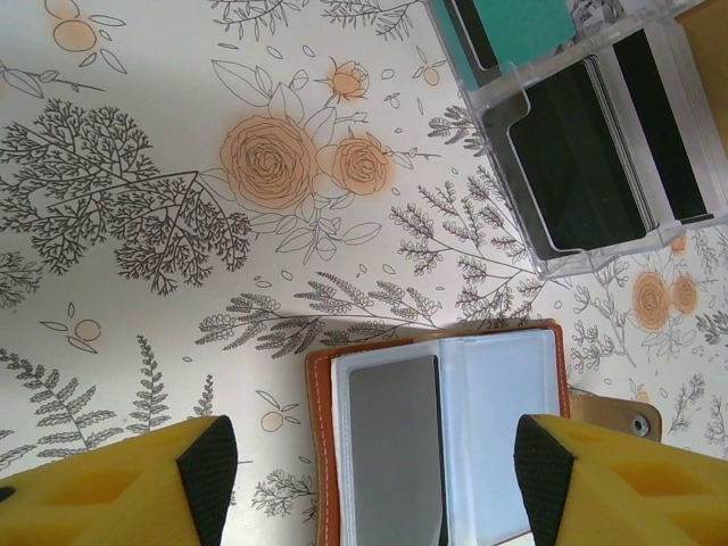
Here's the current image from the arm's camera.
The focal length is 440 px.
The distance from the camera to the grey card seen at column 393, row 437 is 179 mm.
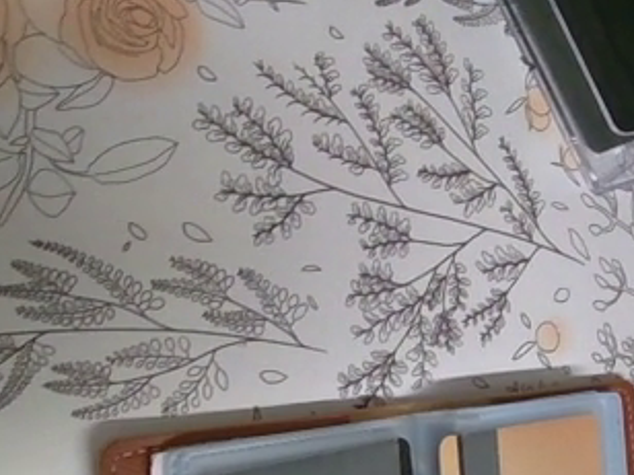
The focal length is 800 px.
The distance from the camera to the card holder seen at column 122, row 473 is 159 mm.
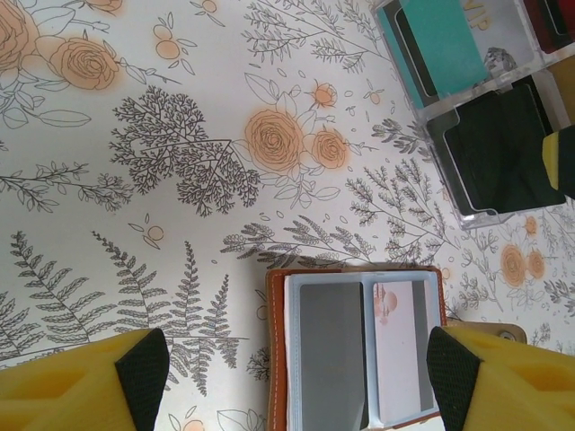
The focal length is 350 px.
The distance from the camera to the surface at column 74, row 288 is 156 mm.
